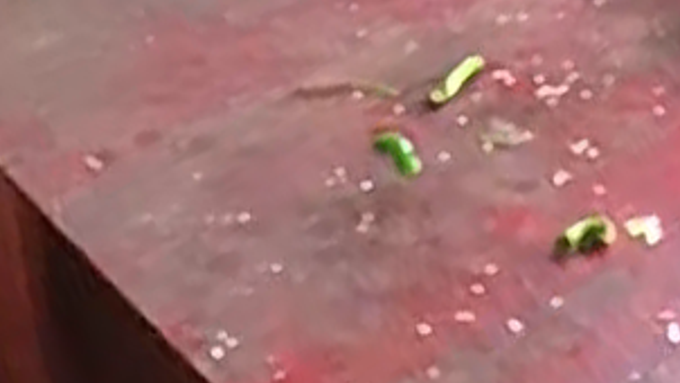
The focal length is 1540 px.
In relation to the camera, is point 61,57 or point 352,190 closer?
point 352,190

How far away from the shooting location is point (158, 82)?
866 mm

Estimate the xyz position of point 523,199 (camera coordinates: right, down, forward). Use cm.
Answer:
(9.2, 0.4, 77.4)

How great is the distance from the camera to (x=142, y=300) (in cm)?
74.2

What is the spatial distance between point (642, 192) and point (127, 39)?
0.319 metres

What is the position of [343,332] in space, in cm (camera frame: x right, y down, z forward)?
(0.1, 6.4, 70.6)

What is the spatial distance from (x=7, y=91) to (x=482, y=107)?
10.69 inches

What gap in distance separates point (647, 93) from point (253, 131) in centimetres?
21.5

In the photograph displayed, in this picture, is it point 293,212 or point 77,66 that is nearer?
point 293,212

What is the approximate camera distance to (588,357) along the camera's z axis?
0.679 metres

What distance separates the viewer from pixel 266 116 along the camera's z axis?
32.99 inches

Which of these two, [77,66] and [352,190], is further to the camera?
[77,66]

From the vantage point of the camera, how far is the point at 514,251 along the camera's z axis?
74.0 centimetres

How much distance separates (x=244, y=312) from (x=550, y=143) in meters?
0.194

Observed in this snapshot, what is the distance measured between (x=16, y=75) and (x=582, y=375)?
15.41 inches

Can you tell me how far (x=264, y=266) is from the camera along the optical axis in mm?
748

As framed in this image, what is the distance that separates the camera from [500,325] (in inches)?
27.55

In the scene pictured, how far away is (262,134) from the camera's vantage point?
0.823m

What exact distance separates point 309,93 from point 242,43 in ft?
0.206

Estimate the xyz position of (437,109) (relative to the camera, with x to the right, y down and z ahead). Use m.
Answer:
(0.053, -0.045, 0.838)

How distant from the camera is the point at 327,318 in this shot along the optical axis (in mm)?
712
